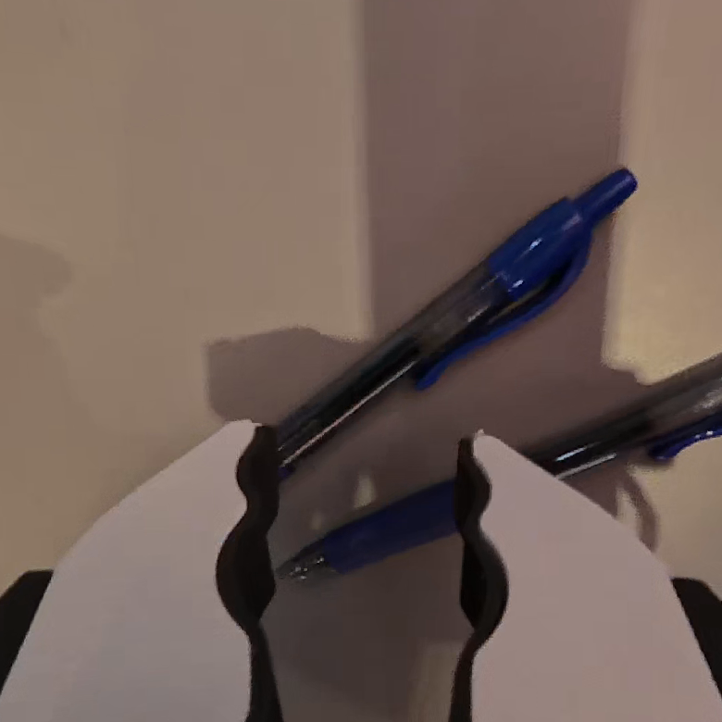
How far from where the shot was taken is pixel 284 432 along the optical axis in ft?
0.541

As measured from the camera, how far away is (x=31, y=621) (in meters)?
0.080

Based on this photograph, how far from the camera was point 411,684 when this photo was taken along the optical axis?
176mm

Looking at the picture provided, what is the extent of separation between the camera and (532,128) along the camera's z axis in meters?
0.150

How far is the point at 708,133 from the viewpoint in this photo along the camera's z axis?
143mm

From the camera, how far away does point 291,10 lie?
0.513 ft
